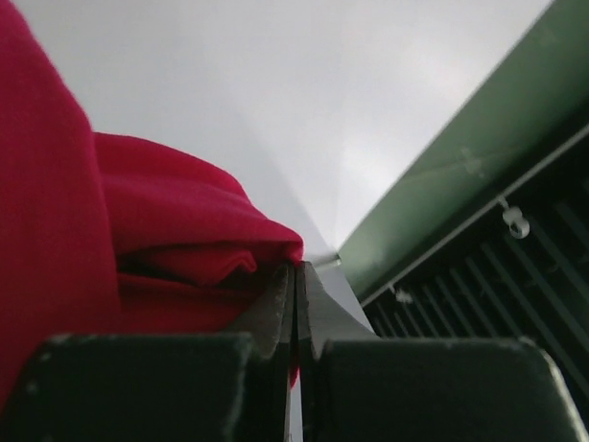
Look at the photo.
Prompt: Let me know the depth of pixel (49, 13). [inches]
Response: about 10.0in

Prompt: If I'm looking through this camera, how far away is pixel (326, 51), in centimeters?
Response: about 40.6cm

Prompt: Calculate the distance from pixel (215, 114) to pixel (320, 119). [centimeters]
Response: about 16.1cm

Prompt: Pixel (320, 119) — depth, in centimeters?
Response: about 51.0cm

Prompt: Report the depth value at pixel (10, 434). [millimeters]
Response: about 30mm

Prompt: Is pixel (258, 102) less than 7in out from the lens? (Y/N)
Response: N

